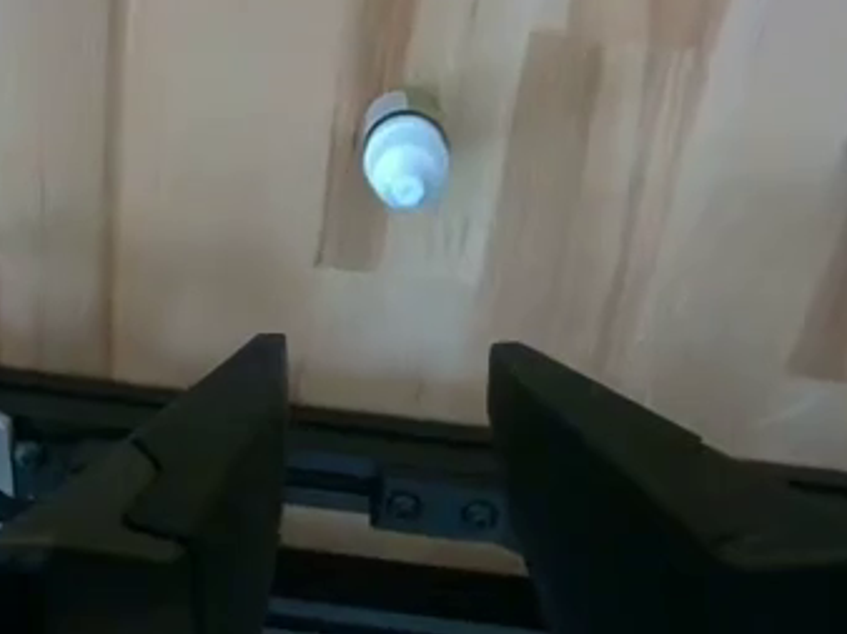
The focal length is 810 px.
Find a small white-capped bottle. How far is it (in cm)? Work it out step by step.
Pixel: (404, 144)
Opposite edges: (364, 150), (447, 150)
Size in pixels = 447 - 364 = 83 px
Physical size ~ 1.7 cm
Distance from the camera = focal length * physical size / size in pixels = 810 * 1.7 / 83 = 16.6 cm
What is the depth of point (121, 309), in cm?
22.7
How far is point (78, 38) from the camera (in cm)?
19.8
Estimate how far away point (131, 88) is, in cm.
20.2
